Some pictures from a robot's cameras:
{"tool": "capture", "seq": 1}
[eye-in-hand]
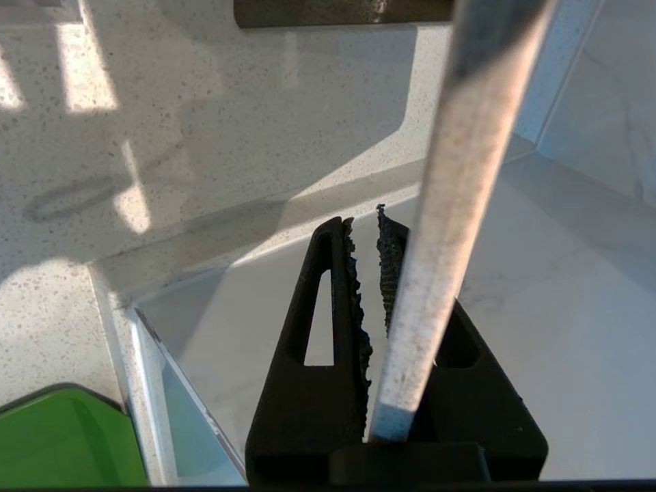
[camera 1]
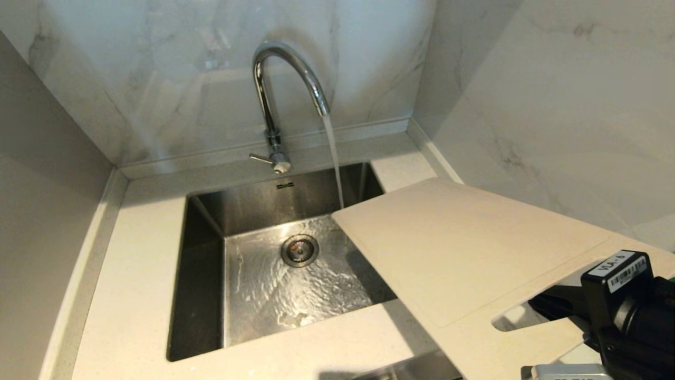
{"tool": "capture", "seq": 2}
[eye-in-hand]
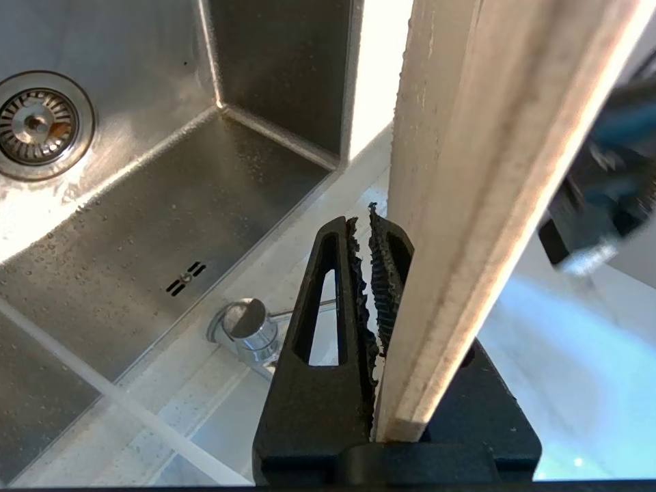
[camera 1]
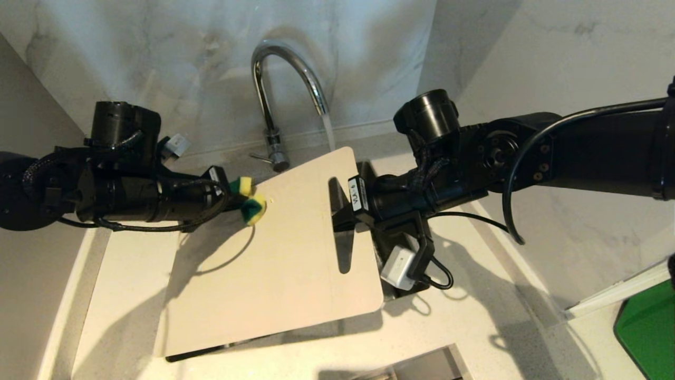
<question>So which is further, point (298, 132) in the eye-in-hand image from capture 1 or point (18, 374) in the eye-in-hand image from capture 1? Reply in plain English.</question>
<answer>Between point (298, 132) in the eye-in-hand image from capture 1 and point (18, 374) in the eye-in-hand image from capture 1, the greater distance from the camera belongs to point (298, 132) in the eye-in-hand image from capture 1.</answer>
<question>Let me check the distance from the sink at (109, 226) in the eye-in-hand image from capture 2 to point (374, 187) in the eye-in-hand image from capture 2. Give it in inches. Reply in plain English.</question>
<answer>The segment joining the sink at (109, 226) in the eye-in-hand image from capture 2 and point (374, 187) in the eye-in-hand image from capture 2 has a length of 15.8 inches.</answer>
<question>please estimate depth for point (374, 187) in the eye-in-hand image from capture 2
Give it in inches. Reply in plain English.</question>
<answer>Measured from the camera, point (374, 187) in the eye-in-hand image from capture 2 is 28.5 inches away.</answer>
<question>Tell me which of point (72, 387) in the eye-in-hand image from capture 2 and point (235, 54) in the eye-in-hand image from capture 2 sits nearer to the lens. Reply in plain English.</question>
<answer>Of point (72, 387) in the eye-in-hand image from capture 2 and point (235, 54) in the eye-in-hand image from capture 2, the camera is closer to point (72, 387) in the eye-in-hand image from capture 2.</answer>
